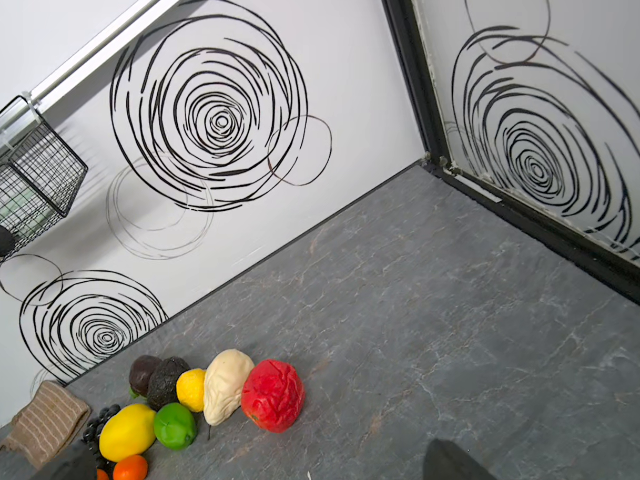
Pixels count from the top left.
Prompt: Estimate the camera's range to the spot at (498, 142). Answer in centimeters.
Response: ~56.2 cm

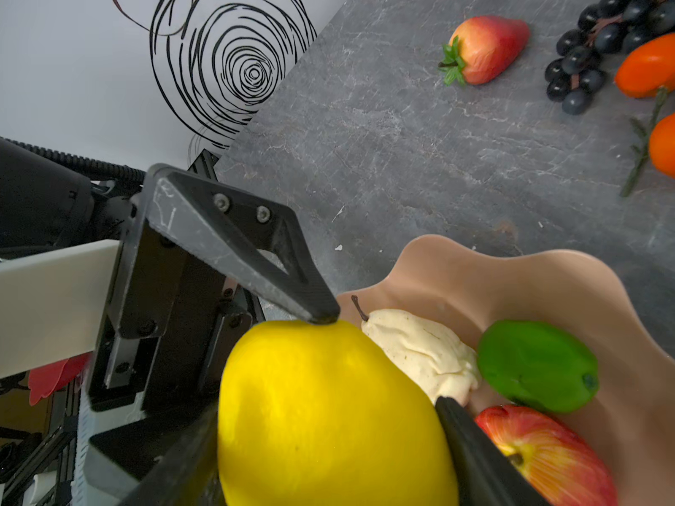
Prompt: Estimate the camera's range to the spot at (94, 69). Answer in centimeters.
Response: ~46.2 cm

